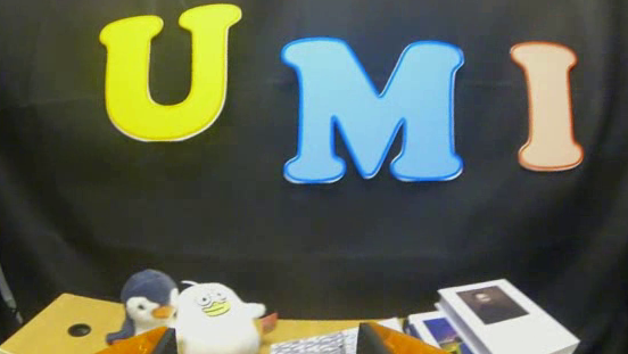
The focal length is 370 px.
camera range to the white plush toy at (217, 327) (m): 0.561
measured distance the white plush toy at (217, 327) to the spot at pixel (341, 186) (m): 0.375
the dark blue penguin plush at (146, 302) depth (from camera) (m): 0.520
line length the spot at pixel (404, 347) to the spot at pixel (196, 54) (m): 0.713
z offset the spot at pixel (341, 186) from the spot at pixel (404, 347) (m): 0.597
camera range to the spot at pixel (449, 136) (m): 0.688
